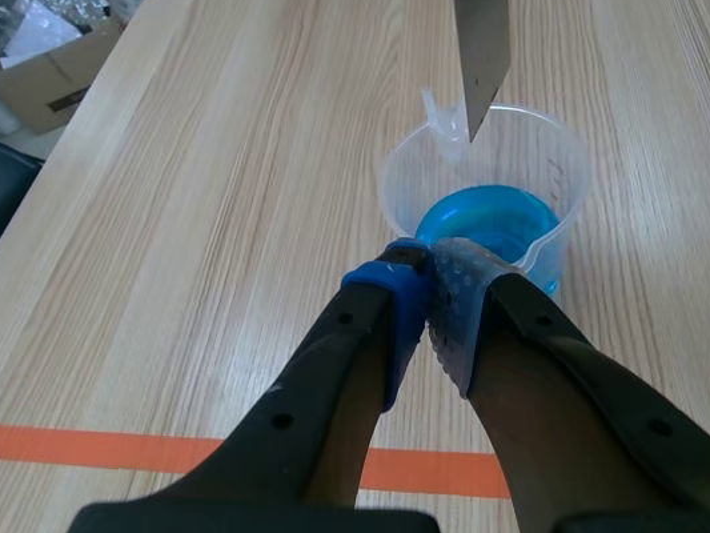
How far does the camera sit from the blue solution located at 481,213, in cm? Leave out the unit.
29.2
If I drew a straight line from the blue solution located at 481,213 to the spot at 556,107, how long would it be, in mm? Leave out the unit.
133
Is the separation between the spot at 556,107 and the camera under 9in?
no
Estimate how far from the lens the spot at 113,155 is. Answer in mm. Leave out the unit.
469
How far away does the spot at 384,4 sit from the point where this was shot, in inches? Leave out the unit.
19.5
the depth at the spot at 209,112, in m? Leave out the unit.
0.469
